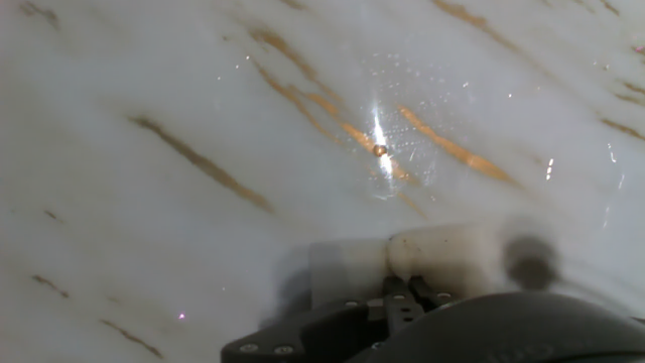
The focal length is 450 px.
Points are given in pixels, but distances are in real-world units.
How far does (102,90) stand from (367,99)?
142mm

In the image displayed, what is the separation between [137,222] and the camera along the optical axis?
0.241 metres

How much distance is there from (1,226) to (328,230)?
0.573ft

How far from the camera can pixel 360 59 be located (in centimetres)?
24.0

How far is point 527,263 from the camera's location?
0.230m

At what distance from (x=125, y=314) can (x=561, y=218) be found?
22.9 cm

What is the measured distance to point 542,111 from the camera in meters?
0.233

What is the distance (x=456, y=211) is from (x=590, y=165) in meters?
0.071

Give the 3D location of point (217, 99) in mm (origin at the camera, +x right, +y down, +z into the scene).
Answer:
(-59, -45, 243)

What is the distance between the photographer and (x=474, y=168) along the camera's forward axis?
234mm

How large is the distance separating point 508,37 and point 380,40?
66 mm

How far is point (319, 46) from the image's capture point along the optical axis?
0.792ft

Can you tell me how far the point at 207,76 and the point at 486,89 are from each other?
0.481 ft

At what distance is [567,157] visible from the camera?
232 millimetres

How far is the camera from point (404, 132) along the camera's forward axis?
23.7 centimetres

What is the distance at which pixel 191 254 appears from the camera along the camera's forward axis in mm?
239

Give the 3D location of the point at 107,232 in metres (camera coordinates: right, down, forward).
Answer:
(-0.117, 0.026, 0.241)

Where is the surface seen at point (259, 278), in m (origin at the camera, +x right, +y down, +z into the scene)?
(-0.036, 0.049, 0.236)
